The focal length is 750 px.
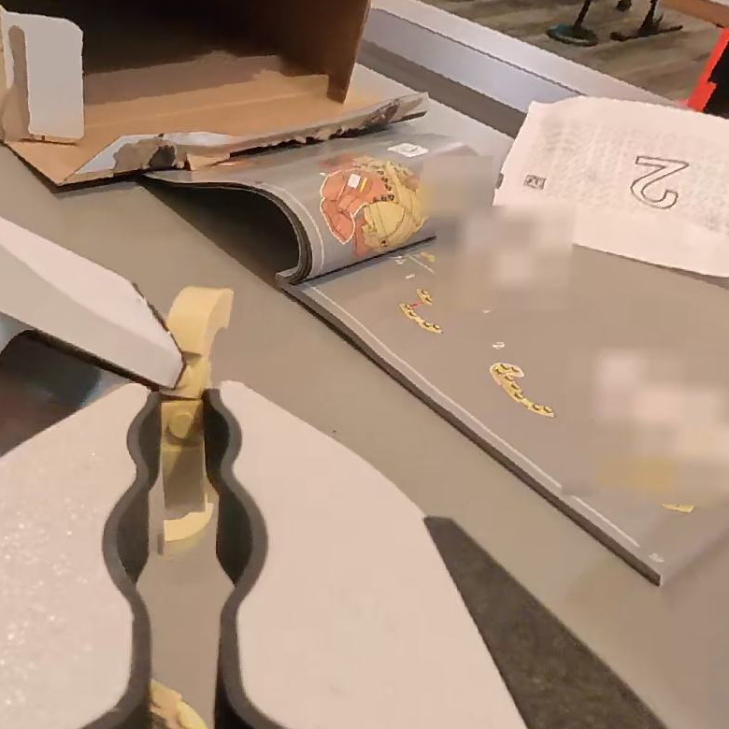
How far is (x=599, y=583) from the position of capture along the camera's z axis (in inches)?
10.26

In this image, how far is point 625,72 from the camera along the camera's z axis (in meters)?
3.946

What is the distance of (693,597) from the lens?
0.266 metres

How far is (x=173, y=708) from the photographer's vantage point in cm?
18.0

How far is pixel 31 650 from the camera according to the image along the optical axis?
0.222ft

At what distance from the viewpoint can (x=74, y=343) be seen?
0.122 metres

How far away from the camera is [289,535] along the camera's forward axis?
91 mm
